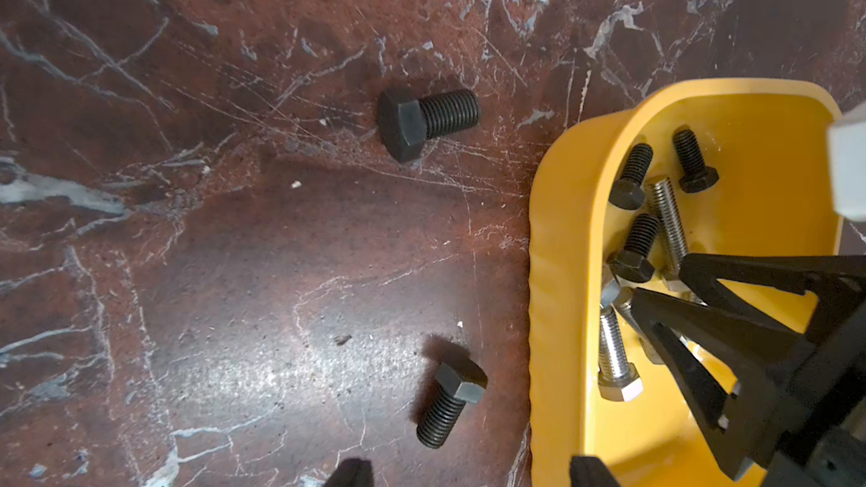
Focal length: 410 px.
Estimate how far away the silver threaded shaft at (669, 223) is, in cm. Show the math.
True size ≈ 4.9 cm
Edges: (660, 180), (679, 266)
Size in the image = √((679 - 660)² + (266 - 180)²) = 88 px
Depth = focal length × true size / size in the image = 410 × 4.9 / 88 = 22.8 cm
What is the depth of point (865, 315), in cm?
14.4
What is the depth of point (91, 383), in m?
0.148
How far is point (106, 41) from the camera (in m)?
0.132
